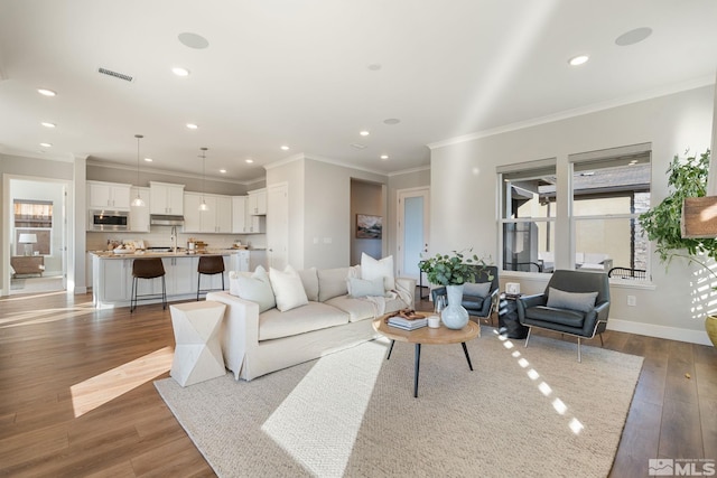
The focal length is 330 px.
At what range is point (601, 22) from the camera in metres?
2.58

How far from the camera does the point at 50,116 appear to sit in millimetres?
4590

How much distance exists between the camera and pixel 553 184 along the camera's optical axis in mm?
4688

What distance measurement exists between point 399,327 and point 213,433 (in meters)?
1.51

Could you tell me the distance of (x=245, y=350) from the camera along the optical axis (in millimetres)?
2641

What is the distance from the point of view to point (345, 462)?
5.60 ft

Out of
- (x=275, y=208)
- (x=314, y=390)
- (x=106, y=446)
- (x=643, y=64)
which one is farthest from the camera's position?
(x=275, y=208)

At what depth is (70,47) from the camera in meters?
2.90

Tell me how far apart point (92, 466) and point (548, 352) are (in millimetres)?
3733

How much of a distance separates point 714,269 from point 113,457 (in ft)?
17.9

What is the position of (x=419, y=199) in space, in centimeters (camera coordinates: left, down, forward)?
(-142, -91, 765)

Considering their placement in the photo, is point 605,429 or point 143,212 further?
point 143,212

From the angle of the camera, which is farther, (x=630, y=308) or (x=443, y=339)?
(x=630, y=308)

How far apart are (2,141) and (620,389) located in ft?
30.8

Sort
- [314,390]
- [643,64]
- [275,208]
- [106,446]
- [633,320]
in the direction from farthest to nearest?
[275,208] > [633,320] > [643,64] > [314,390] > [106,446]

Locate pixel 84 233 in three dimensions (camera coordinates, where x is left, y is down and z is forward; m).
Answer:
(5.66, -0.12, 6.80)

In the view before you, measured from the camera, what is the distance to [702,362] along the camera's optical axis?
121 inches

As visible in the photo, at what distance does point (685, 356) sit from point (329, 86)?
4.54 m

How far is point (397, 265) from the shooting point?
8.02m

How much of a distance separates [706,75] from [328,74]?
12.8 feet

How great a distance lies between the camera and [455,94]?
385 centimetres

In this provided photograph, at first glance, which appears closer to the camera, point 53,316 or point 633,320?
point 633,320

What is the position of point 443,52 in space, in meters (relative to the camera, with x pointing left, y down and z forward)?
(-0.77, -1.70, 2.99)
